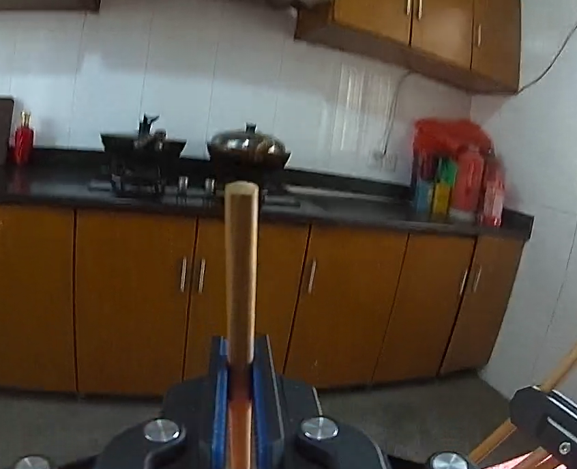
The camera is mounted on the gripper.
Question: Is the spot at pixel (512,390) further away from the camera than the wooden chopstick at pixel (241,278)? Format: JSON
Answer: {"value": true}

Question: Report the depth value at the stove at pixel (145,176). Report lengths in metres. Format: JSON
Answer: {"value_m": 1.4}

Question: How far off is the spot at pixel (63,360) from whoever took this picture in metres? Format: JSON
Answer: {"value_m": 1.2}

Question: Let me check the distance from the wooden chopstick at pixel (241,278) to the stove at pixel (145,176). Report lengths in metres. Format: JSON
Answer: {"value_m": 1.4}

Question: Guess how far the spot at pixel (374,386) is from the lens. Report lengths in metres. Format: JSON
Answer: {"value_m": 1.8}

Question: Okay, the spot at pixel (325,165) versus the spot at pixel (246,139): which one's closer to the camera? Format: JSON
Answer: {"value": "spot at pixel (246,139)"}

